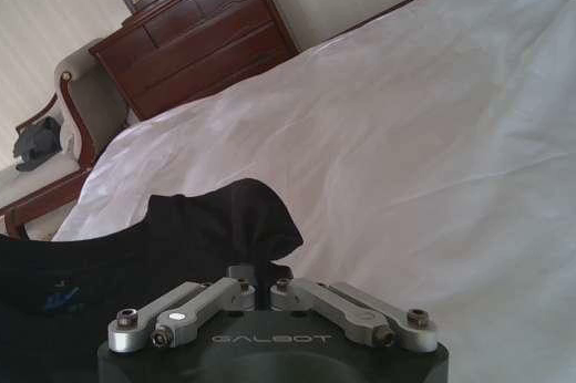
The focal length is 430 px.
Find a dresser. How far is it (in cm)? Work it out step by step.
Location: (214, 32)
Edge pixels: (114, 80), (272, 1)
Size in the image = √((272 − 114)² + (80 − 1)²) = 177 px
True size ≈ 111.9 cm
Distance = focal length × true size / size in the image = 430 × 111.9 / 177 = 271.8 cm
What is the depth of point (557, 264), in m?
0.350
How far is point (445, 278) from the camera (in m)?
0.387
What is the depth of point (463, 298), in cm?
36.5
